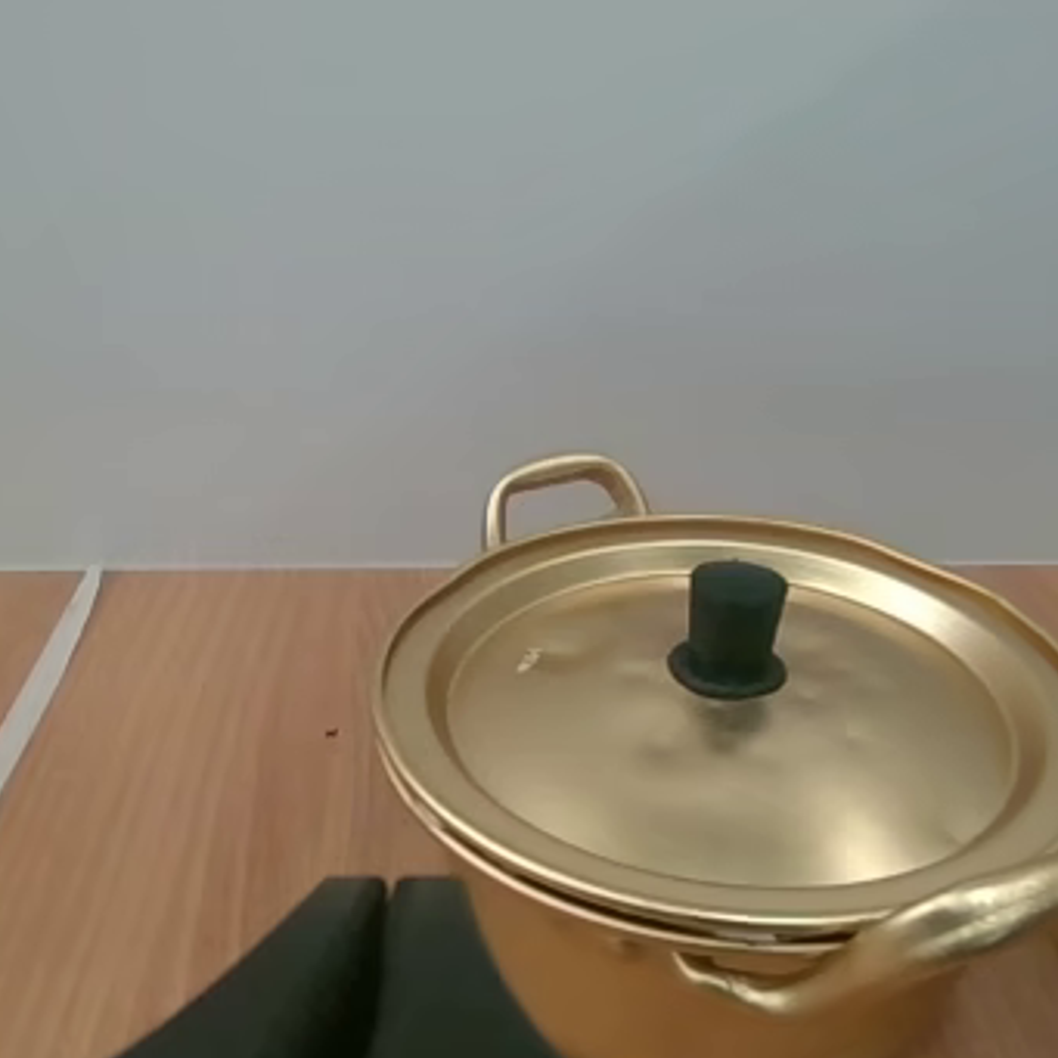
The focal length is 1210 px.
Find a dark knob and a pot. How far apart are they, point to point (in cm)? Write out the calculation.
Dark knob: pixel (724, 662), depth ≈ 27.6 cm
Pot: pixel (758, 774), depth ≈ 25.6 cm
Difference across the image ≈ 2.3 cm
Depth difference = 27.6 − 25.6 = 2.0 cm
Total distance = √(difference across the image² + depth difference²) = √(2.3² + 2.0²) = 3.0 cm
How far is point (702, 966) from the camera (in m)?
0.23
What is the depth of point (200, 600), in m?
0.47
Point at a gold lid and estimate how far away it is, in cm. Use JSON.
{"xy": [929, 749], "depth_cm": 26.8}
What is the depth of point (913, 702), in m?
0.28
